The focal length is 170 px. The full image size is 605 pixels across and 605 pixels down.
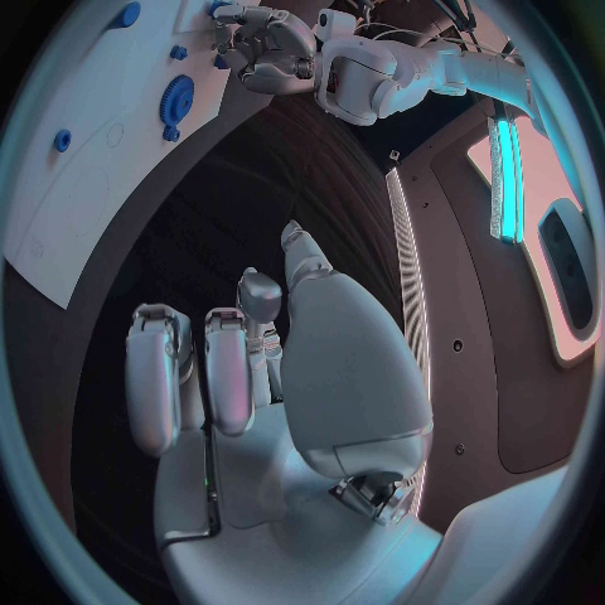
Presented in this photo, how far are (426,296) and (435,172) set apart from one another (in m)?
1.507

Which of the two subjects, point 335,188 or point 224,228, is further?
point 335,188

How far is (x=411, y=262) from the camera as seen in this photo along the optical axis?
5.061 feet

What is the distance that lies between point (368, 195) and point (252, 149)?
1309mm

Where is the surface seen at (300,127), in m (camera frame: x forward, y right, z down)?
(1.172, 0.026, -1.204)

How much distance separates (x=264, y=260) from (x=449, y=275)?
1.576 metres

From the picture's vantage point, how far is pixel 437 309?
1.177 m

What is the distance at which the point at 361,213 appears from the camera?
1.358 meters

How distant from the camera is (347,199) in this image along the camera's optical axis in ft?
4.163

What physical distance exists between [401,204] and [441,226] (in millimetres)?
756

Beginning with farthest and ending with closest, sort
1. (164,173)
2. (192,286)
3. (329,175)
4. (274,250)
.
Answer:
(329,175) → (274,250) → (192,286) → (164,173)

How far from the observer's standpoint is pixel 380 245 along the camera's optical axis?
1.431 m

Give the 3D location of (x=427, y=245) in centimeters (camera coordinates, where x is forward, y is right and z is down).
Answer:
(145.1, 137.7, -48.7)

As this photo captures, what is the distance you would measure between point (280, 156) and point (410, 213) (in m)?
1.798

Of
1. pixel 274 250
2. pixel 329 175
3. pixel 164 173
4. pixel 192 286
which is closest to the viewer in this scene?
pixel 164 173

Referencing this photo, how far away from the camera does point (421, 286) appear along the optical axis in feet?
4.508

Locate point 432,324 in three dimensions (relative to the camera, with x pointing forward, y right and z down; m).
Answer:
(1.176, 1.153, 0.150)

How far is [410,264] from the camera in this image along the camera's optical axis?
1.544 metres

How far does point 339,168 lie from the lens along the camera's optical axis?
4.476 ft

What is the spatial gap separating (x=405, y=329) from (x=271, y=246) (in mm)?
1268

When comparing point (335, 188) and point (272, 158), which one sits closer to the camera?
point (272, 158)

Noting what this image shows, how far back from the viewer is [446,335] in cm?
104.5

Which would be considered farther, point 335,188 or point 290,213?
point 335,188
